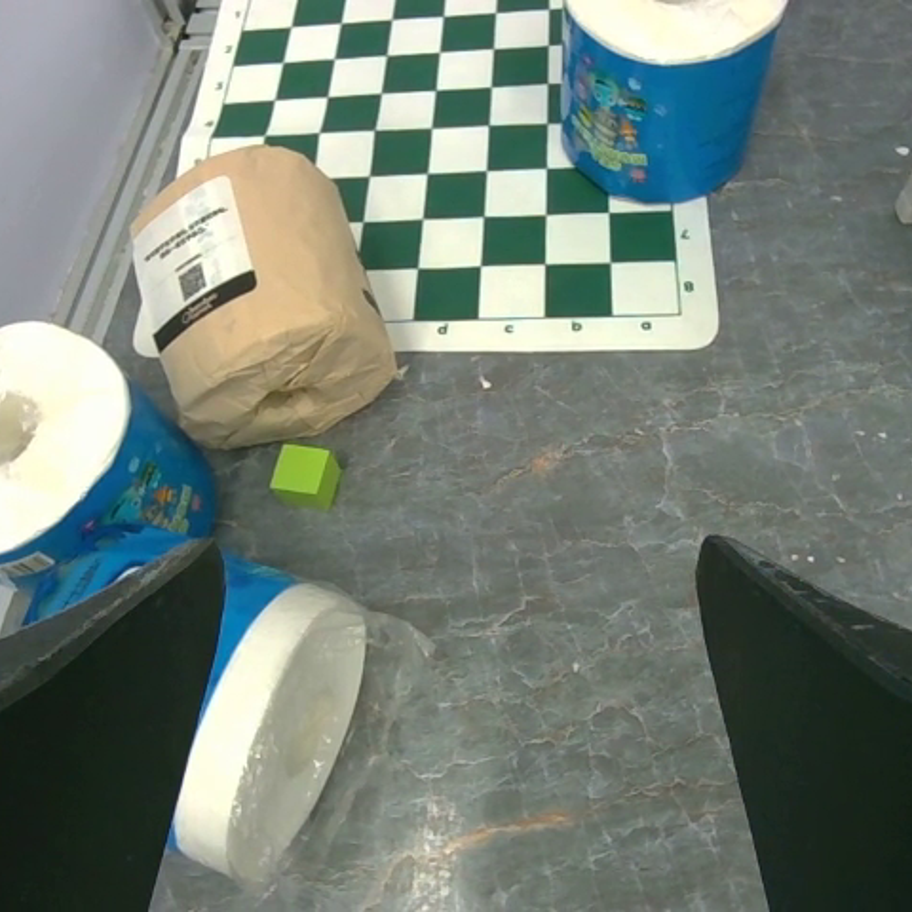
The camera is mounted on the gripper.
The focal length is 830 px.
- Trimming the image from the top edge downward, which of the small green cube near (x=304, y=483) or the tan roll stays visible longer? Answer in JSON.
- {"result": "the small green cube"}
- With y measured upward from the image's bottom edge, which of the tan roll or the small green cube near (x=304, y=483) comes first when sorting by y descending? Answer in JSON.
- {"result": "the tan roll"}
